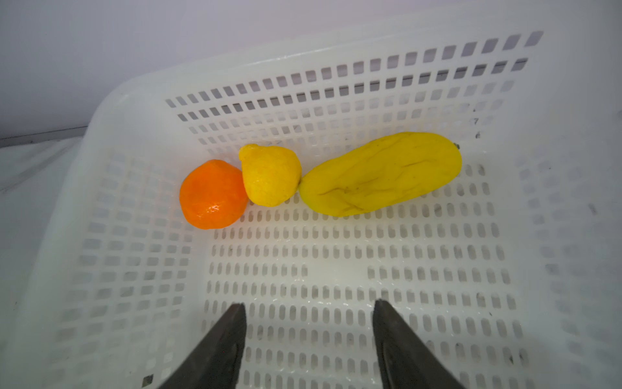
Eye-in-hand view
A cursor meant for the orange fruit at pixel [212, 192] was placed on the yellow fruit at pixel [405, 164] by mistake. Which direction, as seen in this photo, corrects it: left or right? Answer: left
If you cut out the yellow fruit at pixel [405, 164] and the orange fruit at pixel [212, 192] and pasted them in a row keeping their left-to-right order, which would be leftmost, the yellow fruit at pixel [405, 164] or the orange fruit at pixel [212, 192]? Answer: the orange fruit
